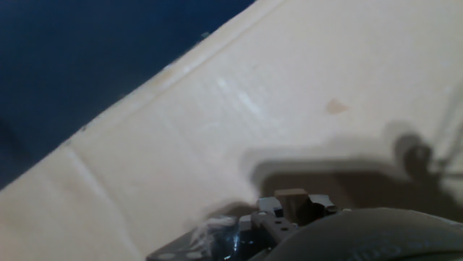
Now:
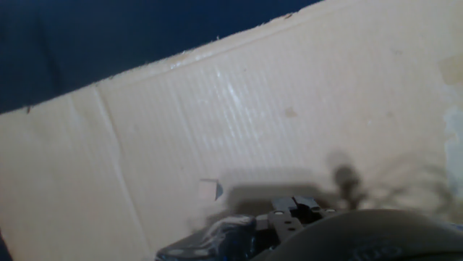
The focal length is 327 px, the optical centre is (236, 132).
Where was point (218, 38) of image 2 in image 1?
[205, 35]
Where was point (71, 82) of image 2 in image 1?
[35, 148]
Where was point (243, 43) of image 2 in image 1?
[243, 31]
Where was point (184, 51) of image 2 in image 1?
[167, 67]
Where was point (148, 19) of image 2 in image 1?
[109, 37]
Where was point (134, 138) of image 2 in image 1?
[136, 198]
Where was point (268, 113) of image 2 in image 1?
[303, 116]
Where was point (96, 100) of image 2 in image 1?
[73, 163]
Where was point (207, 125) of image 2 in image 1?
[226, 155]
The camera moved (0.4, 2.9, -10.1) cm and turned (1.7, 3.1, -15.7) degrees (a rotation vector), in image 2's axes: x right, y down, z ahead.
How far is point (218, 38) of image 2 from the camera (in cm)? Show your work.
Match in image 1: (205, 35)
Lens distortion: small
With the camera's turn undone = (205, 35) rotated by (-1.7, -3.1, 15.7) degrees = (214, 38)
Shift in x = 214 − 218 = -4 px, too small to triangulate
Depth ≈ 36.7 cm
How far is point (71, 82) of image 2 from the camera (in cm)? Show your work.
Match in image 1: (35, 148)
Lens distortion: small
With the camera's turn undone = (35, 148) rotated by (-1.7, -3.1, 15.7) degrees = (12, 99)
Shift in x = 12 − 71 = -59 px
Pixels from centre = 12 − 236 = -224 px
Depth = (focal length × move right − pixels from centre × move ahead) ÷ shift = (327 × 0.4 − (-224) × (-10.1)) ÷ (-59) = (130.8 − 2262.4) ÷ (-59) = -2131.6 ÷ (-59) = 36.1 cm
